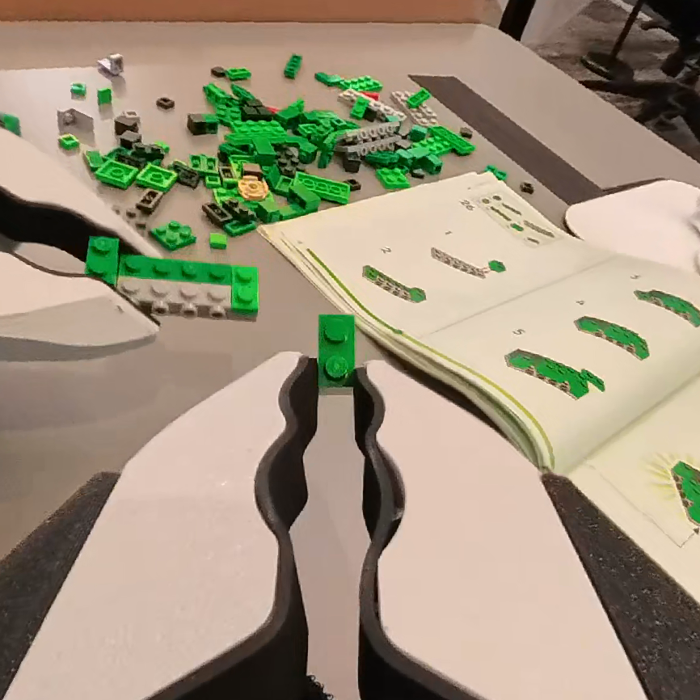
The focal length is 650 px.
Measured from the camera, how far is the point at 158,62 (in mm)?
454

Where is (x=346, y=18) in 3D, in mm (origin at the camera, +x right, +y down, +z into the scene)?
(-5, -279, 594)

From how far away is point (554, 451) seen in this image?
0.252 metres

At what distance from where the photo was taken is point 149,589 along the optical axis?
0.239ft

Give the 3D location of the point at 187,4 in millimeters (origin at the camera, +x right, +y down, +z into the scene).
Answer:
(-121, -249, 505)

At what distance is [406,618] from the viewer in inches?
2.79

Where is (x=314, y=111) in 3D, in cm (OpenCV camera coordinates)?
(-2.4, -15.0, 44.0)

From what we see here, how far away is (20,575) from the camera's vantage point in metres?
0.074

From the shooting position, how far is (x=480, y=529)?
0.084 m

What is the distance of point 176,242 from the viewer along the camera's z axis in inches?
12.41

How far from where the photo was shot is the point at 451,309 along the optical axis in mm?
325

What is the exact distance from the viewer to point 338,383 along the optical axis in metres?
0.139
